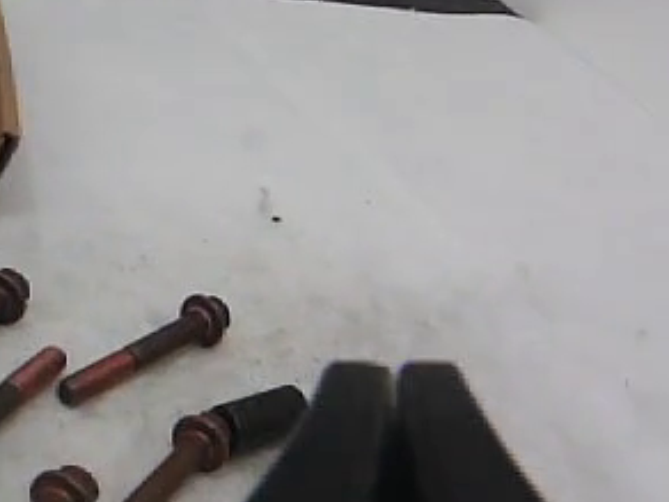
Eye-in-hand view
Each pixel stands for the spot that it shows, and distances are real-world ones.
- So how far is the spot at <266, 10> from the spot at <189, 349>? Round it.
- The Euclidean distance from the spot at <266, 10> to the spot at <189, 349> measures 14 in.
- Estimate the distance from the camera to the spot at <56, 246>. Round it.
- The spot at <56, 246> has a depth from the camera of 17 in.
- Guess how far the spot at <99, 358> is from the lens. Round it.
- The spot at <99, 358> appears at a camera distance of 16 in.
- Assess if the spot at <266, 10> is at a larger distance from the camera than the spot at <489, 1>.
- No
